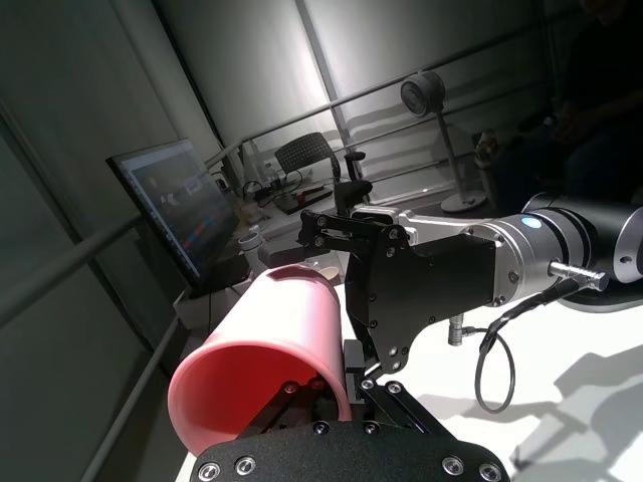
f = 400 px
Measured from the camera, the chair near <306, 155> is 2.8 metres away.
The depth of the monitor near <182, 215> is 1.1 metres.
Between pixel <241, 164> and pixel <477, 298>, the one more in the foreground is pixel <477, 298>.
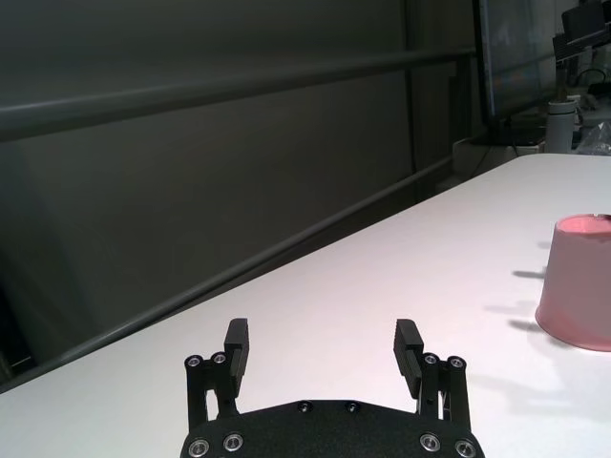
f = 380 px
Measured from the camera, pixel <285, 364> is 0.3 metres away.
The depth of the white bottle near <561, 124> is 1.0 metres.
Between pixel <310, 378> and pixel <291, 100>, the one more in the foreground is pixel <310, 378>.
